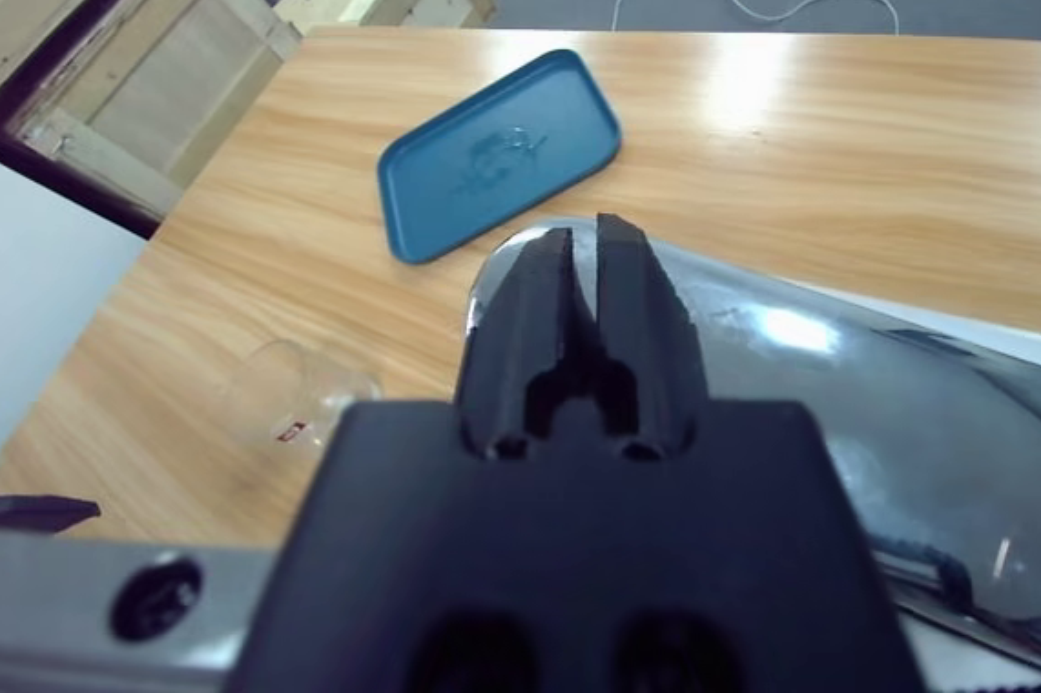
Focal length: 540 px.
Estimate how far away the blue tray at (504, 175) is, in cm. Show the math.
Physical size ~ 24.0 cm
Edge pixels: (383, 220), (603, 94)
Size in the image = sqrt((603 - 383)**2 + (220 - 94)**2) = 254 px
Distance from the camera = focal length * physical size / size in the image = 540 * 24.0 / 254 = 51.0 cm
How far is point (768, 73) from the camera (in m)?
0.45
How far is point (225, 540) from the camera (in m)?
0.43
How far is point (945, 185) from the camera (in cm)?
35.4
